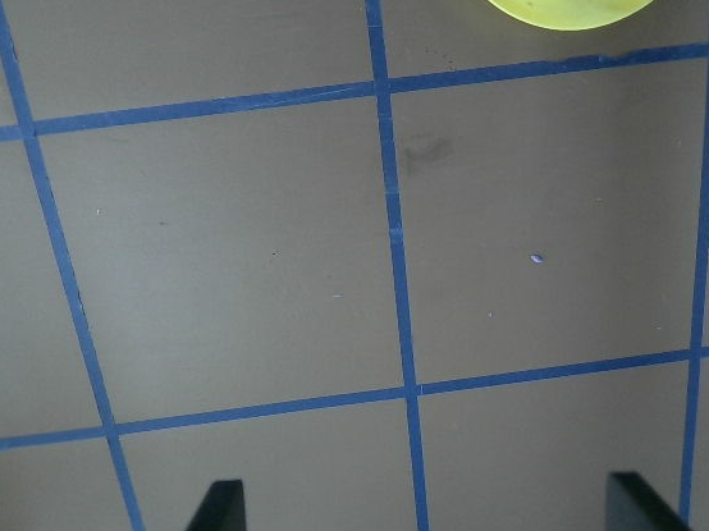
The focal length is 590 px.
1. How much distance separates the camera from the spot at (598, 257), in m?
0.455m
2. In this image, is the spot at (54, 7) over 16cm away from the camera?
yes
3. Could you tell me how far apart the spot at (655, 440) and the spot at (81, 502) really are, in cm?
49.7cm
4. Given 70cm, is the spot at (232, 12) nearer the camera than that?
yes
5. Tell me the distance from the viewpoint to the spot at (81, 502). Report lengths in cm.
50.8cm
